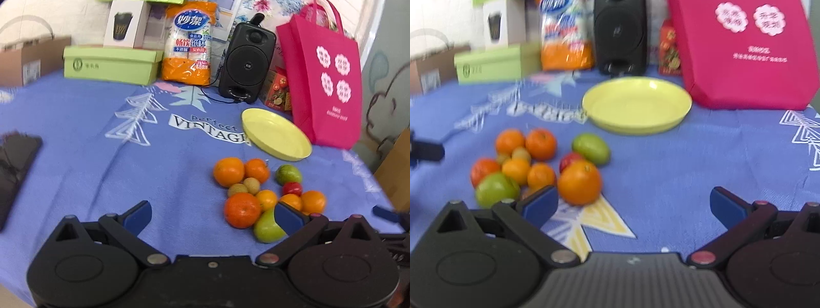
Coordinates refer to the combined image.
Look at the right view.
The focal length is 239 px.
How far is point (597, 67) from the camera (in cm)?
56.9
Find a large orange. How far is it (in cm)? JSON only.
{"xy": [580, 182], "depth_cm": 20.2}
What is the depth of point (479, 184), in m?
0.196
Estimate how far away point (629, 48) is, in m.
0.520
